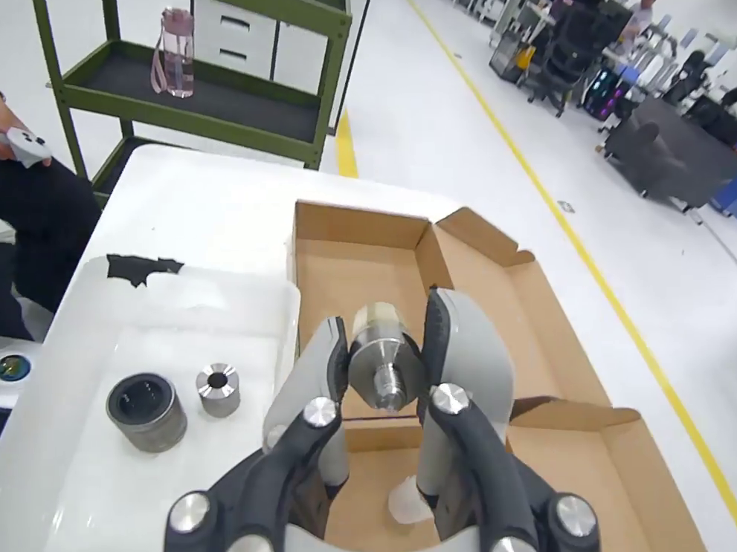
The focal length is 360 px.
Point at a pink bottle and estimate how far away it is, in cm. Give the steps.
Location: (175, 52)
Edges: (172, 7), (172, 95)
Apparent size = 95 - 7 = 88 px
Real size ≈ 21.5 cm
Depth = focal length * real size / apparent size = 360 * 21.5 / 88 = 88.0 cm
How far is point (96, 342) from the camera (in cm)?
35.5
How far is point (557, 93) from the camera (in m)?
3.696
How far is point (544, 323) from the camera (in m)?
0.608
